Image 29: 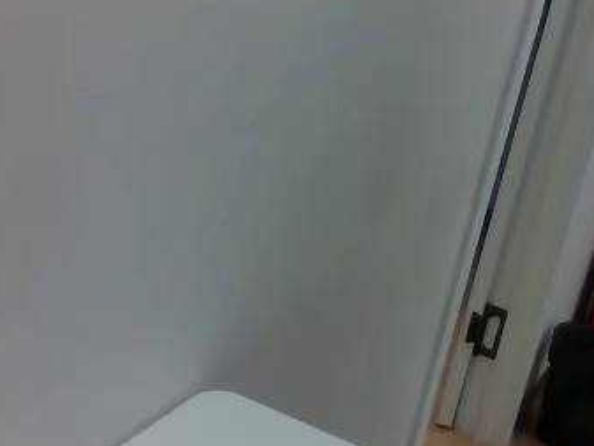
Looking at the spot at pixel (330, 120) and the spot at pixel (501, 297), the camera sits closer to the spot at pixel (330, 120).
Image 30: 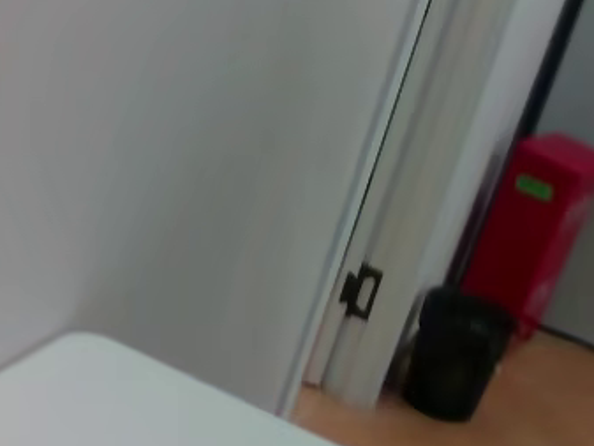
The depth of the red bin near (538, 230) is 8.9 ft.
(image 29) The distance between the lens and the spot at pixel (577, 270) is 8.3 ft.
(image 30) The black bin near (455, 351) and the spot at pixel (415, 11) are 3.8 ft apart.
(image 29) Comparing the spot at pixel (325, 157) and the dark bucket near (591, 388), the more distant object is the dark bucket near (591, 388).
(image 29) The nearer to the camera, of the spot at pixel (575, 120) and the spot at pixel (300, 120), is the spot at pixel (300, 120).
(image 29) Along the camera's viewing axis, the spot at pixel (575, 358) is 7.8 ft out.
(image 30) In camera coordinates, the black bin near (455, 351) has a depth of 7.7 ft.
